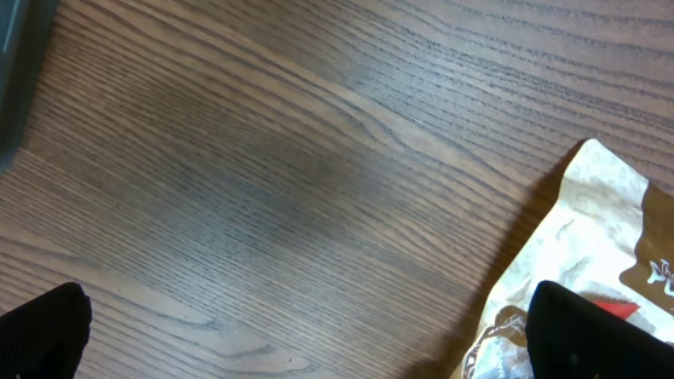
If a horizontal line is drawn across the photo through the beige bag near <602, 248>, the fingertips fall below it.
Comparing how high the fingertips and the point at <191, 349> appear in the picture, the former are higher.
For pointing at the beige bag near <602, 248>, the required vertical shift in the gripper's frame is down.
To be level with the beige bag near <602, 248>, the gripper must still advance 8.3 cm.
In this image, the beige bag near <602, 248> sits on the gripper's right.
